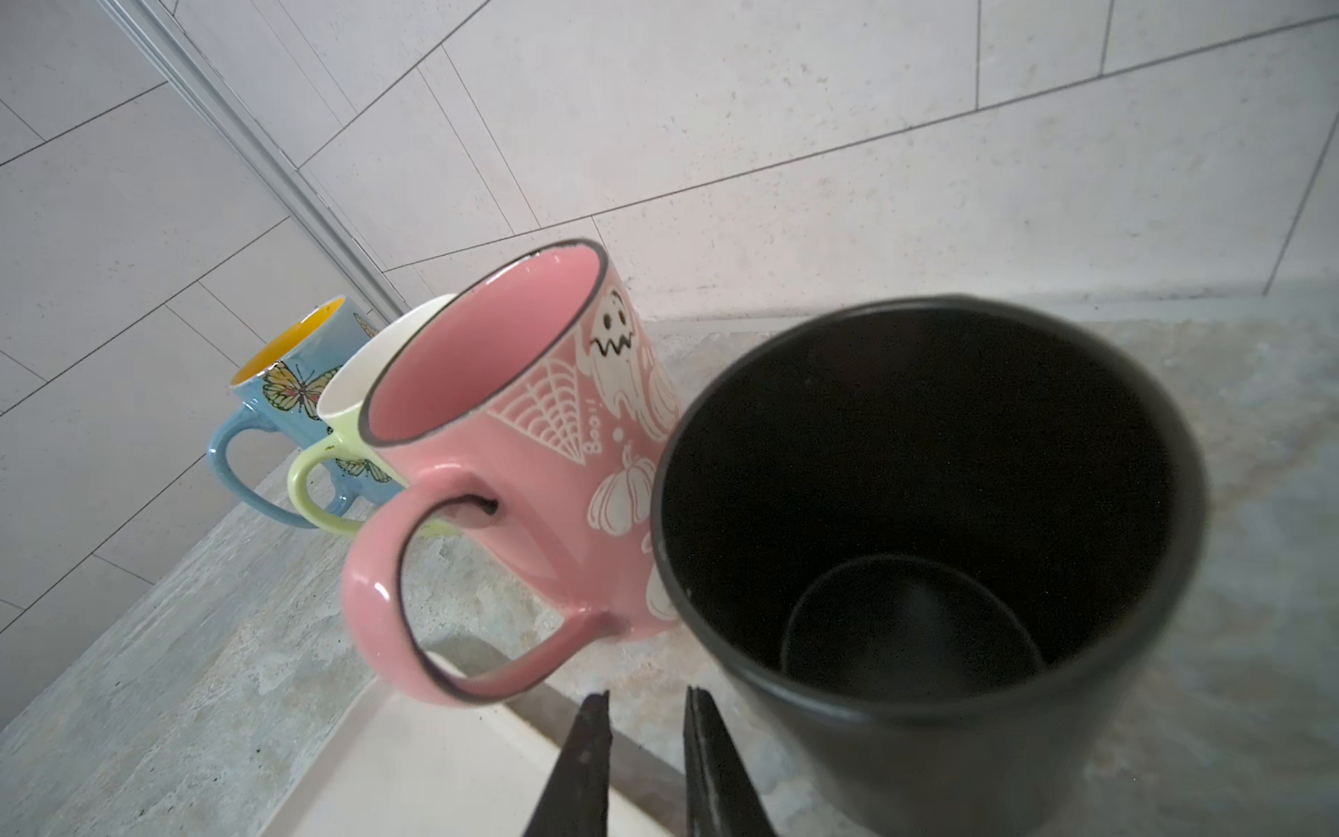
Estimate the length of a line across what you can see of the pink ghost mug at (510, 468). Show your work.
True size ≈ 13.1 cm
Edge pixels: (508, 697), (512, 261)
Apparent size = √((512 - 508)² + (697 - 261)²) = 436 px
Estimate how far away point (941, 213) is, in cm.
23.0
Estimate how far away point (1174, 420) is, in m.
0.061
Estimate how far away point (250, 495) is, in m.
0.290
